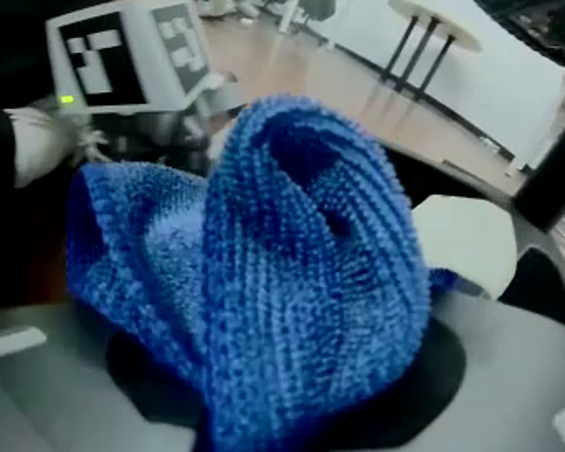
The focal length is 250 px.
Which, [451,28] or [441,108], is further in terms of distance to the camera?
[441,108]

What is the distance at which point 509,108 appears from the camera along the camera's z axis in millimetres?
1575

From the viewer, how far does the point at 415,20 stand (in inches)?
64.85

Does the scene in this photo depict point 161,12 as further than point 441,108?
No

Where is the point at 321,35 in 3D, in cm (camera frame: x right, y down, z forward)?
(50.5, -237.0, 249.2)

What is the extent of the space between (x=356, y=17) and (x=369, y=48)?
1.580 feet

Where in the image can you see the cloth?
(293,269)

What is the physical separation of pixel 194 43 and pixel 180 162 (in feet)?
0.280

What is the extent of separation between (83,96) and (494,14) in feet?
1.590

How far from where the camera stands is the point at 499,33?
135.4cm

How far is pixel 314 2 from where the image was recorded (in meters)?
2.229

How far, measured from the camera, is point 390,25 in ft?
6.417

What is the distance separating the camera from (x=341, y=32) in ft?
7.694

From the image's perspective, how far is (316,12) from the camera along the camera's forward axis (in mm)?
2303

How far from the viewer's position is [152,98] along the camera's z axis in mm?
129

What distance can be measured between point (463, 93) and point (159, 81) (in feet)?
8.792

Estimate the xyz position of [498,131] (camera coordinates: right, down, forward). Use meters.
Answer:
(1.975, -0.705, 1.714)

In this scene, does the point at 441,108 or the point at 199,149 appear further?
the point at 441,108
